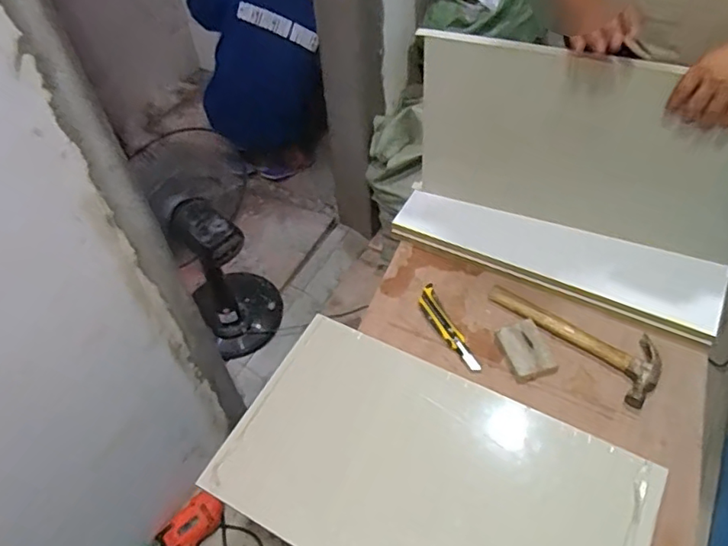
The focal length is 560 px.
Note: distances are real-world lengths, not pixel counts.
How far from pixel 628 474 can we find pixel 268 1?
54.66 inches

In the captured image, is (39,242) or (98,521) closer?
(39,242)

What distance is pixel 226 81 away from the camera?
1.650 meters

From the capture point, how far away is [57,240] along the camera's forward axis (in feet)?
2.599

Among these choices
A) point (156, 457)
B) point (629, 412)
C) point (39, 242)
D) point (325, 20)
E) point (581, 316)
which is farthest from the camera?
point (325, 20)

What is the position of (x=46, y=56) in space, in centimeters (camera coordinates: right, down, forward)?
(-37.7, -25.8, 66.8)

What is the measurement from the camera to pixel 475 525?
1.004m

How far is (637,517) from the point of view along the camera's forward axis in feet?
2.676

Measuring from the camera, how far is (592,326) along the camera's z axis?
103.5 cm

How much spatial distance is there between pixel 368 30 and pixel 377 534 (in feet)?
3.676

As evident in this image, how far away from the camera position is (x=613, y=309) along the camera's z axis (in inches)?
41.14

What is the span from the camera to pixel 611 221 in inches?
45.05

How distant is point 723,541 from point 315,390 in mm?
914

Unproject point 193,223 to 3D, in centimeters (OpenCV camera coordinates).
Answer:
(-38.0, -11.0, 125.3)

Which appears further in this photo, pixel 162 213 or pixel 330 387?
pixel 162 213

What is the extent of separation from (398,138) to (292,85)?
420 mm

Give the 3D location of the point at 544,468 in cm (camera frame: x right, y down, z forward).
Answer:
(31.2, 33.8, 97.3)

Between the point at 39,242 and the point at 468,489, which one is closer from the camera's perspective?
the point at 39,242

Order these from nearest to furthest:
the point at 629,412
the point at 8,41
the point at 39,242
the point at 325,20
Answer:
the point at 8,41 < the point at 39,242 < the point at 629,412 < the point at 325,20

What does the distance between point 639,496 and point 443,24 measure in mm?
1181

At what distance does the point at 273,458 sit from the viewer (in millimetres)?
979

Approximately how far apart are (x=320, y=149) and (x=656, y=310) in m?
1.260

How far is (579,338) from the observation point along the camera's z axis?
3.312 ft
